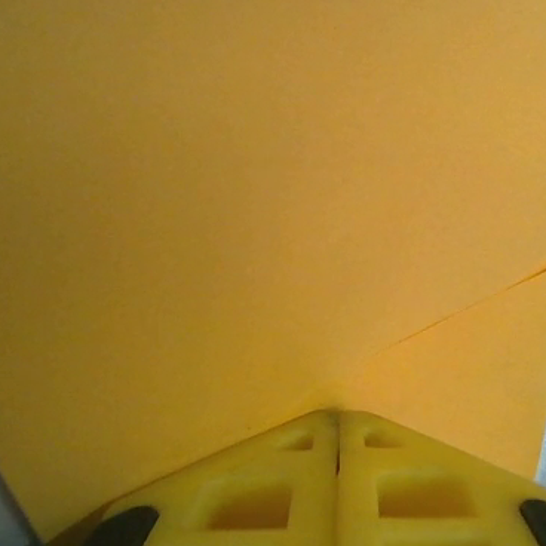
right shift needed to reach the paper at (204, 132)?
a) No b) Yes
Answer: a) No
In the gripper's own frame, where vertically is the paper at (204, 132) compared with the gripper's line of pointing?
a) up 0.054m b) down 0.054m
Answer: a) up 0.054m
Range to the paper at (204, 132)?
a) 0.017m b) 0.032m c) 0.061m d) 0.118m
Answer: c) 0.061m
